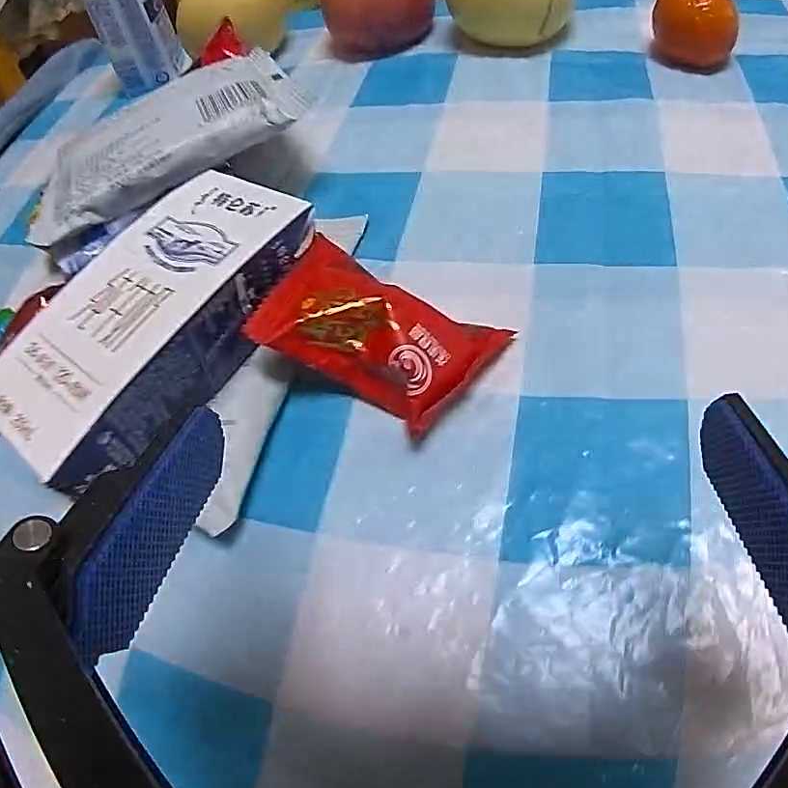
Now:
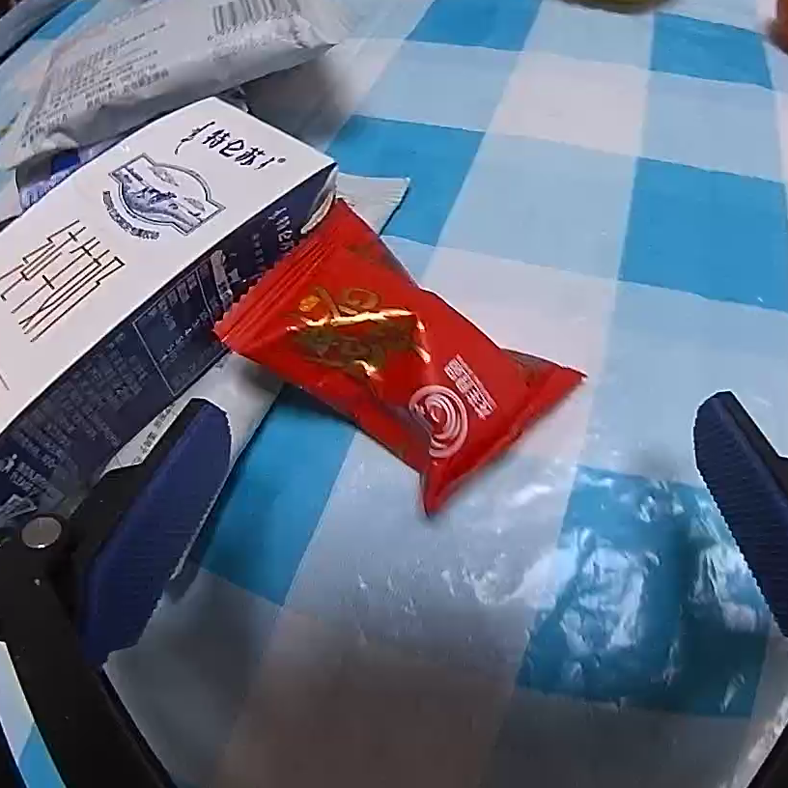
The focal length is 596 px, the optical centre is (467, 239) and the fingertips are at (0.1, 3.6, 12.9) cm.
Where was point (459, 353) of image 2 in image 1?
[419, 321]
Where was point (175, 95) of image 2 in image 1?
[178, 172]
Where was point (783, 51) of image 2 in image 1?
[663, 65]
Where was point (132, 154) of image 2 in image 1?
[159, 217]
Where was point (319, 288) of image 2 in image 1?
[313, 292]
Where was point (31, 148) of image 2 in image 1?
[67, 226]
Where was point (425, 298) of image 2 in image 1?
[390, 289]
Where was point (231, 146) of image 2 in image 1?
[233, 203]
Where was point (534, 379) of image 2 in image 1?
[478, 338]
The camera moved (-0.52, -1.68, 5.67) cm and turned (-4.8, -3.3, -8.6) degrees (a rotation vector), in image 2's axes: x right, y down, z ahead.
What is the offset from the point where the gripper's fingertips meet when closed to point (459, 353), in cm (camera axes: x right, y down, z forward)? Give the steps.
Match in image 1: (419, 321)
Lens distortion: small
Without the rotation = (419, 321) rotated by (4.8, 3.3, 8.6) degrees = (446, 265)
Shift in y = 265 − 353 = -88 px
Pixels from centre = 265 − 239 = 26 px
Depth = (focal length × move down − pixels from centre × move ahead) ÷ shift = (596 × (-1.68) − 26 × 5.67) ÷ (-88) = (-1001.28 − 147.42) ÷ (-88) = -1148.7 ÷ (-88) = 13.1 cm
Right of the camera = (x − centre x) × depth ÷ focal length = (459 − 467) × 13.1 ÷ 596 = -0.2 cm
Down from the camera = (y − centre y) × depth ÷ focal length = (353 − 239) × 13.1 ÷ 596 = 2.5 cm
Offset = (right, down, depth) − fingertips = (-0.2, 2.5, 13.1) − (0.1, 3.6, 12.9) = (-0.3, -1.1, 0.2) cm
Is that point where the fingertips would close? maybe
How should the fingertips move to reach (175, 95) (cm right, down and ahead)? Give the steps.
Match in image 1: (178, 172)
Lens distortion: noticeable, but triangulation still works here
Without the rotation = (178, 172) rotated by (4.8, 3.3, 8.6) degrees = (232, 84)
Shift in x = 232 − 175 = 57 px
Pixels from centre = 232 − 467 = -235 px
Depth = (focal length × move right − pixels from centre × move ahead) ÷ shift = (596 × (-0.52) − (-235) × 5.67) ÷ 57 = (-309.92 − (-1332.45)) ÷ 57 = 1022.53 ÷ 57 = 17.9 cm
Right of the camera ≈ -9.8 cm
Down from the camera ≈ -4.9 cm
Offset = (right, down, depth) − fingertips = (-9.8, -4.9, 17.9) − (0.1, 3.6, 12.9) = (-9.9, -8.5, 5.0) cm
Is that point where the fingertips would close? no
